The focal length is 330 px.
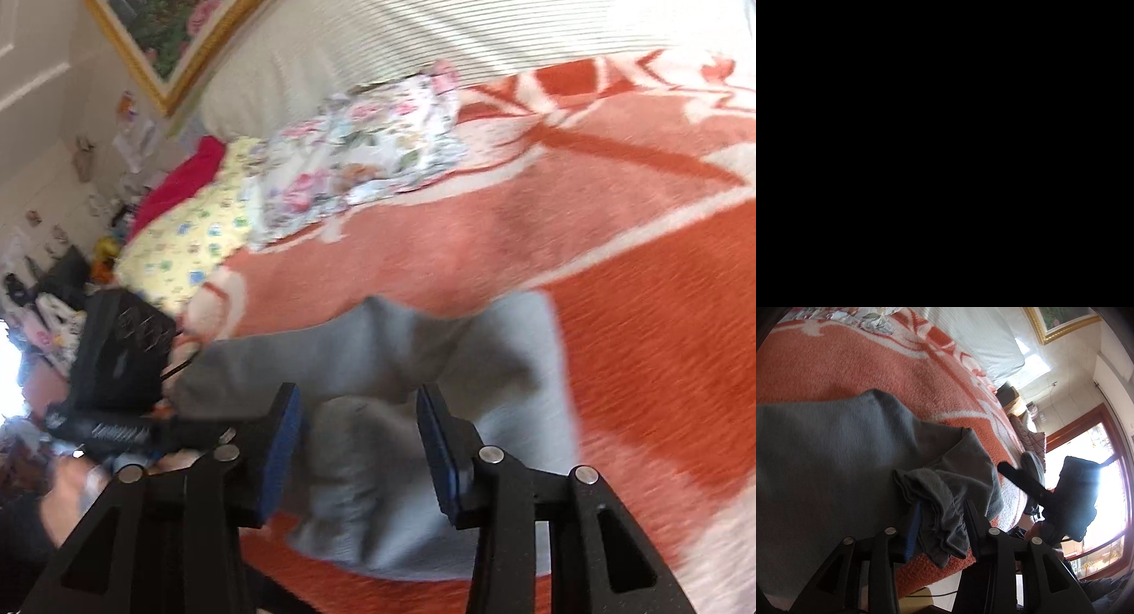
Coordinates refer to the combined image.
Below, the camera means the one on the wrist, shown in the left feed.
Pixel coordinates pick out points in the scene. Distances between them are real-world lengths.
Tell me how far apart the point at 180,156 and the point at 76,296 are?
92.6cm

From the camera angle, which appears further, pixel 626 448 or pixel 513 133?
pixel 513 133

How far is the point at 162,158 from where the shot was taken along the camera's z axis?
4.496 feet

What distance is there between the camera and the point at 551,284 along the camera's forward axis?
216 millimetres

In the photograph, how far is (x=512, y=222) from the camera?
0.972 ft

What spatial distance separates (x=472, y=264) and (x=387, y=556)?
249 millimetres

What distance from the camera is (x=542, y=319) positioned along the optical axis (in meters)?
0.160

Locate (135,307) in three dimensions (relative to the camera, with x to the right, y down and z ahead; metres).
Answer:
(-0.161, 0.000, 0.180)

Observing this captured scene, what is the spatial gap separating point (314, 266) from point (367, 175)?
177mm

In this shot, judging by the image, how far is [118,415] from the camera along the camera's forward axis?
0.121 metres

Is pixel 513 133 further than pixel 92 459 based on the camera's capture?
Yes

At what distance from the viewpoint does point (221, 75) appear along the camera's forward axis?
0.651m

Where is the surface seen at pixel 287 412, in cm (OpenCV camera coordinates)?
(-2.9, 3.4, 10.1)

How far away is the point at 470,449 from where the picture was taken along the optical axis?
0.079 m

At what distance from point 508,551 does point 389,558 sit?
9.5cm

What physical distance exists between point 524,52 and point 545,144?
0.239 m

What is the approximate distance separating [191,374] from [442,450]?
364 millimetres

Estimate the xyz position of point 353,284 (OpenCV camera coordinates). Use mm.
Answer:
(-26, -26, 374)

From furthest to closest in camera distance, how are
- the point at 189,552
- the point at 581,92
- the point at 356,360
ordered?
the point at 581,92, the point at 356,360, the point at 189,552

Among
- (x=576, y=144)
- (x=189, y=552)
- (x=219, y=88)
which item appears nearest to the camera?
(x=189, y=552)

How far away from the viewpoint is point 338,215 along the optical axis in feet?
1.677

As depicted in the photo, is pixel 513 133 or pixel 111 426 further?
pixel 513 133

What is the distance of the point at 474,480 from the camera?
0.231ft
